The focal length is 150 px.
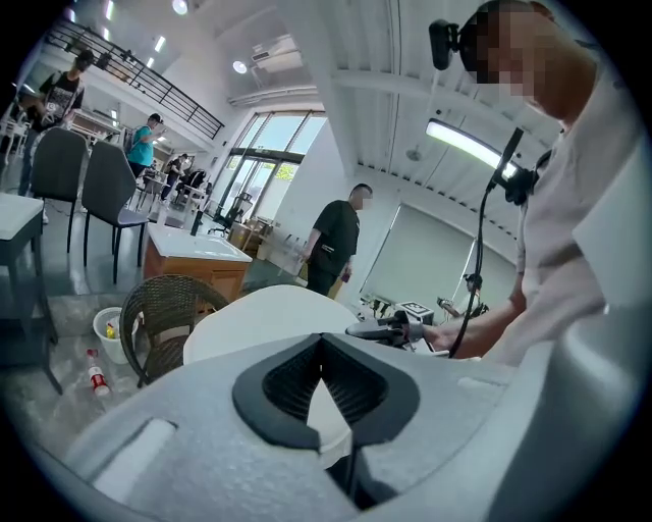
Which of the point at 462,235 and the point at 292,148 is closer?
the point at 462,235

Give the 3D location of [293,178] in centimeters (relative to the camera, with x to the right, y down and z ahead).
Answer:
(-74.1, -194.7, 342.7)

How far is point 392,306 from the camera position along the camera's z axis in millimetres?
2798

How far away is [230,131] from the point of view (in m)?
4.30

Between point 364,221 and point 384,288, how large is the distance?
4.568 feet

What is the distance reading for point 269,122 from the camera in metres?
4.22

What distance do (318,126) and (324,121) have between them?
0.810 ft

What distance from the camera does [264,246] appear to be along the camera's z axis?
3228 millimetres

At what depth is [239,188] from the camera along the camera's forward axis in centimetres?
430.5

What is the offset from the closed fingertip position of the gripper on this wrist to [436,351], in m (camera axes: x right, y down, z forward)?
(0.195, 0.113, 0.108)

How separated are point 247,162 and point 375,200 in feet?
14.45

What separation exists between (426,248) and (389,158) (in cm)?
184.0

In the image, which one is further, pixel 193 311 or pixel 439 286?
pixel 439 286

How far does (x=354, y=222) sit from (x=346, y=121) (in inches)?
63.40

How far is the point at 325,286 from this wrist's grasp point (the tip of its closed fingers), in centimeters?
138.9

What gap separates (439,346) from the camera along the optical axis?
0.22 m

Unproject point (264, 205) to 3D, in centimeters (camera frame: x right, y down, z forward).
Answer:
(-169.3, -152.1, 403.0)

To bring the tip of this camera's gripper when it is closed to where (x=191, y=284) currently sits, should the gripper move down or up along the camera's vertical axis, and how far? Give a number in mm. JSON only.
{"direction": "down", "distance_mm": 75}

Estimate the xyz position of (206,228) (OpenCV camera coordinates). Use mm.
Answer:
(-2937, -760, 3234)

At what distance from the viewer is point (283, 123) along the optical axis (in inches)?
158.03

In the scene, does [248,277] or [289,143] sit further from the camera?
[289,143]

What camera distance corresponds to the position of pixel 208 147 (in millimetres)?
4345

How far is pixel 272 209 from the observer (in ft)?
12.93

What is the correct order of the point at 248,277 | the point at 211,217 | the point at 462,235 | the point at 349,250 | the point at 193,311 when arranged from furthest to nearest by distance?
the point at 211,217
the point at 462,235
the point at 248,277
the point at 349,250
the point at 193,311

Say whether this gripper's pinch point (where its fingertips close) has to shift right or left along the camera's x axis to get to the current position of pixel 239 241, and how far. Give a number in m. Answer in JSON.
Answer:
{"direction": "left", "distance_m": 1.678}

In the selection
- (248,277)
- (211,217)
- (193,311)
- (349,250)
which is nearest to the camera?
(193,311)

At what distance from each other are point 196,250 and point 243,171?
16.243 ft
